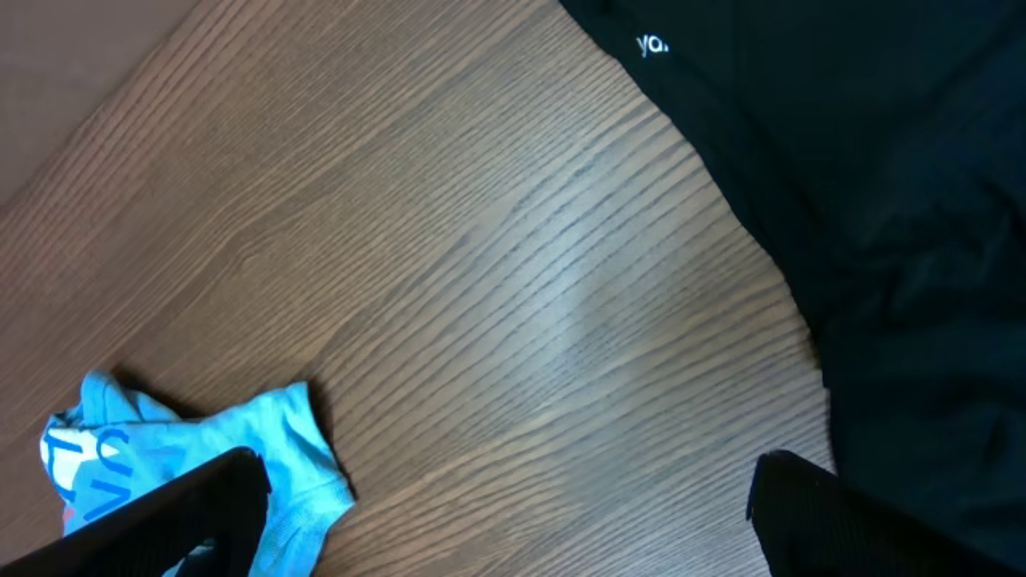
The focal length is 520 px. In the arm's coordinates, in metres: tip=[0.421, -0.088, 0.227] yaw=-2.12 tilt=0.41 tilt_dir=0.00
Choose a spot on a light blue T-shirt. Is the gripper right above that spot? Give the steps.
Light blue T-shirt: at (119, 446)
Going straight down, the gripper lands at: (593, 312)
Error right in the image ≈ -0.345 m
Error up in the image ≈ -0.111 m
Image right, in the arm's axes = (cos(yaw), sin(yaw)) = (cos(-2.12), sin(-2.12)) = (-0.522, -0.853)
Image up, in the arm's axes = (-sin(yaw), cos(yaw)) = (0.853, -0.522)
Move = error right × image right + error up × image up = -0.345 × (-0.522, -0.853) + (-0.111) × (0.853, -0.522) = (0.085, 0.352) m
Goal = tip + move = (0.421, -0.088) + (0.085, 0.352) = (0.506, 0.264) m
Distance to move = √(0.085² + 0.352²) = 0.362 m
Lined up (within 0.02 m)? 0.362 ≥ 0.02, so no
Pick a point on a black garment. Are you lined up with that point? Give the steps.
Black garment: at (842, 101)
Going straight down, the gripper lands at: (593, 312)
Error right in the image ≈ 0.125 m
Error up in the image ≈ 0.116 m
Image right, in the arm's axes = (cos(yaw), sin(yaw)) = (cos(-2.12), sin(-2.12)) = (-0.522, -0.853)
Image up, in the arm's axes = (-sin(yaw), cos(yaw)) = (0.853, -0.522)
Move = error right × image right + error up × image up = 0.125 × (-0.522, -0.853) + 0.116 × (0.853, -0.522) = (0.034, -0.167) m
Goal = tip + move = (0.421, -0.088) + (0.034, -0.167) = (0.455, -0.255) m
Distance to move = √(0.034² + (-0.167)²) = 0.170 m
Lined up (within 0.02 m)? 0.170 ≥ 0.02, so no
